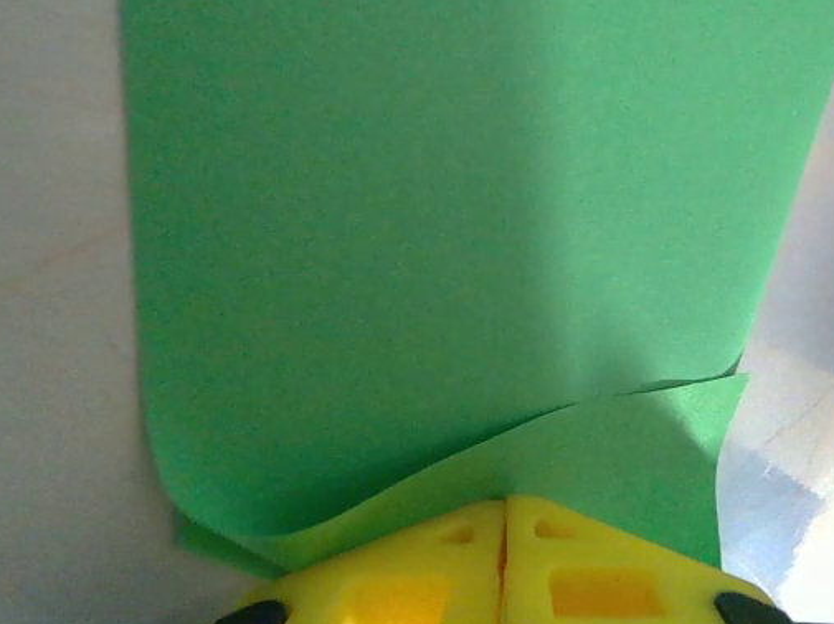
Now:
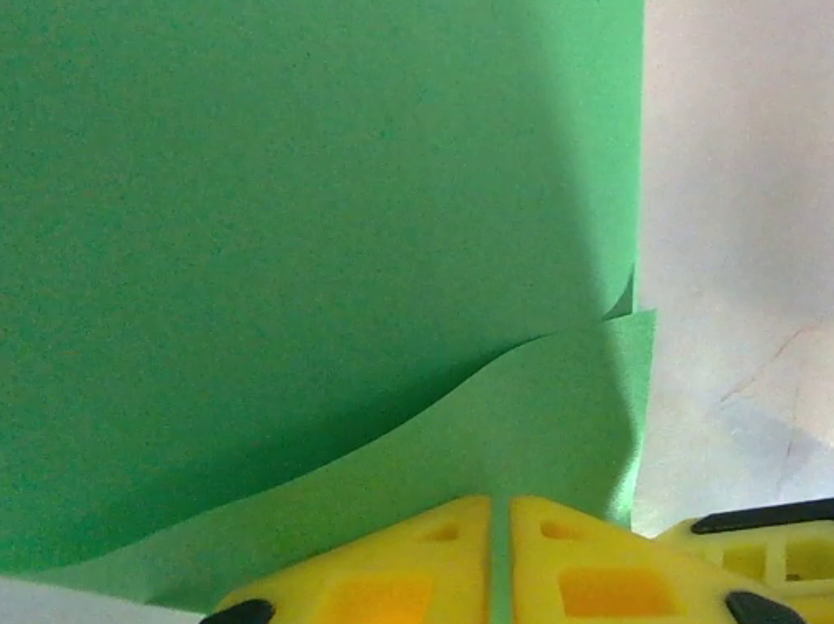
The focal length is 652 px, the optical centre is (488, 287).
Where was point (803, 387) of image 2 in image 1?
[823, 435]
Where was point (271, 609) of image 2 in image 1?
on the gripper
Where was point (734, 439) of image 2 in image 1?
[762, 480]
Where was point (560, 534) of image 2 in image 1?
on the gripper
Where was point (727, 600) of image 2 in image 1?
on the gripper
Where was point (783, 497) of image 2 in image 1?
[780, 531]
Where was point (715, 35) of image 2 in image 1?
out of view
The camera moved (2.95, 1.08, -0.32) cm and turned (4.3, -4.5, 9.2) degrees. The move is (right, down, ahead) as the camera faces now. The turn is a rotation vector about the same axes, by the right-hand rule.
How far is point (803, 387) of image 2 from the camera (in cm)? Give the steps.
Same point in image 1: (823, 435)
Lens distortion: small
With the camera's turn undone = (823, 435) rotated by (-4.3, 4.5, -9.2) degrees = (922, 432)
Disparity in x = 922 - 803 = 119 px
Pixels from centre = 922 - 488 = 434 px
Depth = (focal length * move right - pixels from centre * move ahead) / disparity = (652 * 2.95 - 434 * (-0.32)) / 119 = (1923.4 - (-138.88)) / 119 = 2062.28 / 119 = 17.3 cm
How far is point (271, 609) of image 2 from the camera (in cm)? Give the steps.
Same point in image 1: it moves with the camera, so can't triangulate
Estimated depth ~ 6.2 cm
